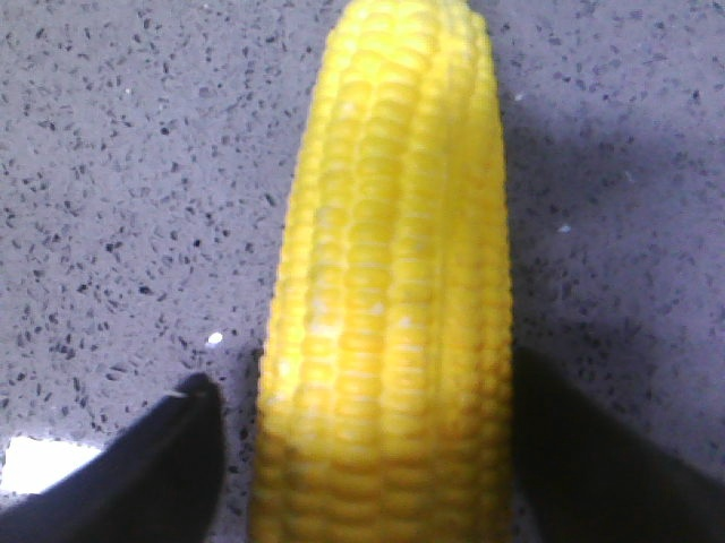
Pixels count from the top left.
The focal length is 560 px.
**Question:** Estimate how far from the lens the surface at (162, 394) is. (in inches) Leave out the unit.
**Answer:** 5.4

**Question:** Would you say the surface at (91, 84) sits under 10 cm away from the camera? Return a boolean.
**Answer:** False

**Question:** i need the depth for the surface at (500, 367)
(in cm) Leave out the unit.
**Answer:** 10.2

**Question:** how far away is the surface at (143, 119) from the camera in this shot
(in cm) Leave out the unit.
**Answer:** 14.8

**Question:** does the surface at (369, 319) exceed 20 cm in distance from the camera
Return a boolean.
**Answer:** False

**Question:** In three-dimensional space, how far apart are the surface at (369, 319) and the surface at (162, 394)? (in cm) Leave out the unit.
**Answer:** 6.9

